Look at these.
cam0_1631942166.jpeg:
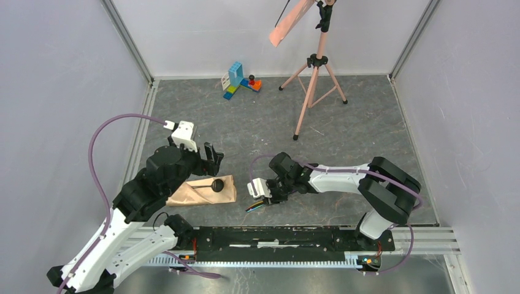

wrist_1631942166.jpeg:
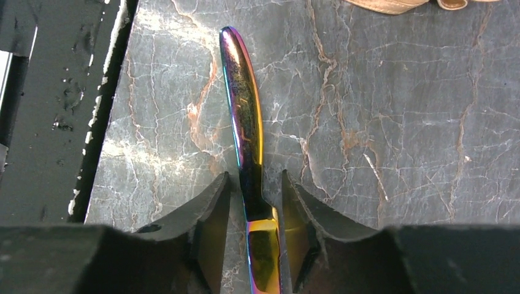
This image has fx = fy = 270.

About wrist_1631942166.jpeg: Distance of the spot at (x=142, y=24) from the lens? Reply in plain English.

Estimated at 0.142 metres.

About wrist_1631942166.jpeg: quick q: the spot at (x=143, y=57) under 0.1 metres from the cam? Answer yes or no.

no

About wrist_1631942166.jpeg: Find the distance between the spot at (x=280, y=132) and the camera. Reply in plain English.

0.154 metres from the camera.

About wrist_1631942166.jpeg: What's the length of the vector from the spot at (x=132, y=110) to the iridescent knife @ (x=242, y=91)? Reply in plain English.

Close to 0.062 metres.

